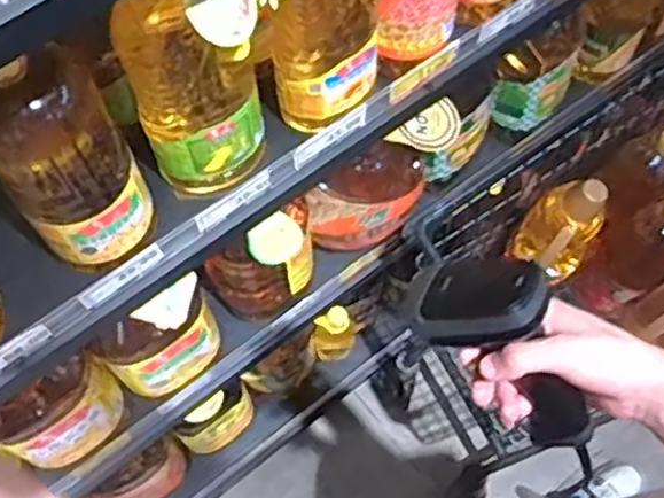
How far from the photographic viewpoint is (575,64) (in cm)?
124.6

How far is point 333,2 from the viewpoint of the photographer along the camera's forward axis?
0.670 m

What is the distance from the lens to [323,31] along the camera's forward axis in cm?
69.7

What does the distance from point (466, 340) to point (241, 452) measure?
99.9cm

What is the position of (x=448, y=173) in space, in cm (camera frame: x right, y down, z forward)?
(18.2, -11.7, 118.6)

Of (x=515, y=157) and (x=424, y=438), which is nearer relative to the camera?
(x=515, y=157)

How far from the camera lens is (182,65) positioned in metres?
0.646

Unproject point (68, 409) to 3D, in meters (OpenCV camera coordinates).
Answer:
(-0.315, 0.191, 0.895)

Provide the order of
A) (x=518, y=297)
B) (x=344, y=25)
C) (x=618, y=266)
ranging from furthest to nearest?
(x=618, y=266), (x=344, y=25), (x=518, y=297)

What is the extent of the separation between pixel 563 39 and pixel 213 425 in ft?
2.672

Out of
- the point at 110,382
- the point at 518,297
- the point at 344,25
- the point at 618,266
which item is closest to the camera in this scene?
the point at 518,297

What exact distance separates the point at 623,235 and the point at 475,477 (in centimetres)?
64.1

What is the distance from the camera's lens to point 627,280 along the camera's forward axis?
3.703 feet

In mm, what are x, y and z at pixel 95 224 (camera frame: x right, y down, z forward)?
(-214, -22, 677)

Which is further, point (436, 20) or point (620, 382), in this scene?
point (436, 20)

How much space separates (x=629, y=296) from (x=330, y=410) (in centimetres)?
64.7

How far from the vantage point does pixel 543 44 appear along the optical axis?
1101 millimetres

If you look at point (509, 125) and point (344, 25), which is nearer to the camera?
point (344, 25)

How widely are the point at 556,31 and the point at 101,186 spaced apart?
2.358 ft

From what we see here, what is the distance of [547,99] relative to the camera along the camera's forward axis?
1.185 metres

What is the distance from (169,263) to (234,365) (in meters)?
0.369

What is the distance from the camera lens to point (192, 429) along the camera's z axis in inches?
48.32

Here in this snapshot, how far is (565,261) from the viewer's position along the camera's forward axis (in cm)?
117.0
